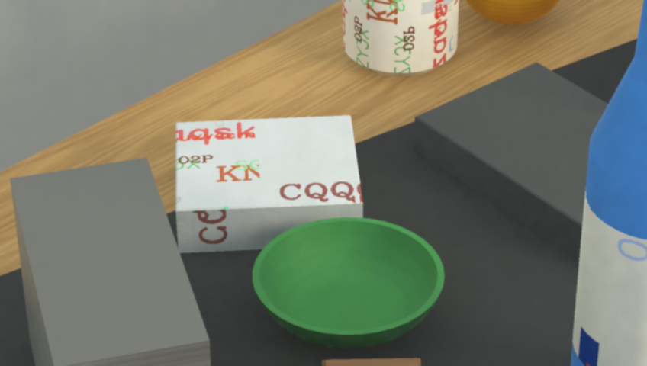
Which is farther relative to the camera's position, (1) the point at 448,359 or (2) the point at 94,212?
(1) the point at 448,359

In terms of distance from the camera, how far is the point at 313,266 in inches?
35.50

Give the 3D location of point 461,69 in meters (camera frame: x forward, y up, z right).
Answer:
(1.062, 0.062, 0.076)

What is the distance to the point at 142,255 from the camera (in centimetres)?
77.4

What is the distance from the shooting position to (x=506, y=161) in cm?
94.9

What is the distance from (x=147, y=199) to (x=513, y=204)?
21.5cm

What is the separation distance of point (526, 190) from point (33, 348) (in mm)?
248

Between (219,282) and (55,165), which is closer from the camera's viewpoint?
(219,282)

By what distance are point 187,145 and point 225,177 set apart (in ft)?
0.113

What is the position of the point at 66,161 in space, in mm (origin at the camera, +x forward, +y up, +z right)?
(992, 11, -132)

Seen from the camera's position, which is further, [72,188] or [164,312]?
[72,188]

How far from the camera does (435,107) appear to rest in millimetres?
989

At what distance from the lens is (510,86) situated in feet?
3.298

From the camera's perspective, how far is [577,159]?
949 millimetres

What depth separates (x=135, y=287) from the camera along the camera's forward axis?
29.82 inches

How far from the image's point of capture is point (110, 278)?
76.2cm
